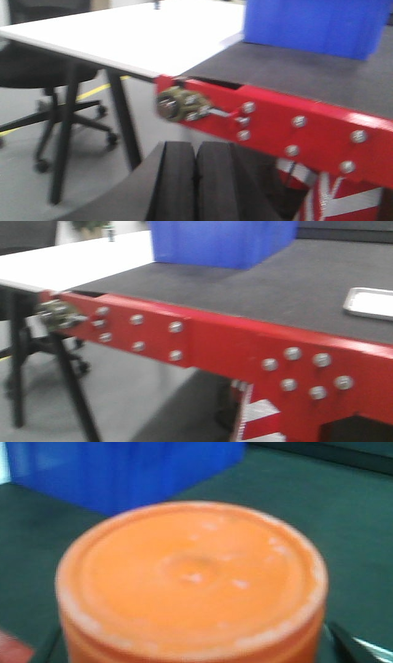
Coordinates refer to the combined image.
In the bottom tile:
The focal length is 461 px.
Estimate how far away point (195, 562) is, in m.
0.086
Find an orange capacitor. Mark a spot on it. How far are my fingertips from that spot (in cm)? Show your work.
Where the fingertips would meet: at (188, 645), depth ≈ 12.0 cm
Orange capacitor: at (192, 628), depth ≈ 7.2 cm
Forward = object depth - fingertip depth = 7.2 - 12.0 = -4.8 cm
Right of the fingertips ≈ 0.1 cm
Down from the fingertips ≈ -1.4 cm
Straight-line distance = √(forward² + right² + down²) = √((-4.8)² + 0.1² + (-1.4)²) = 5.0 cm
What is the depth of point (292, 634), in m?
0.072
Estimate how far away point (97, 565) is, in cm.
8.6
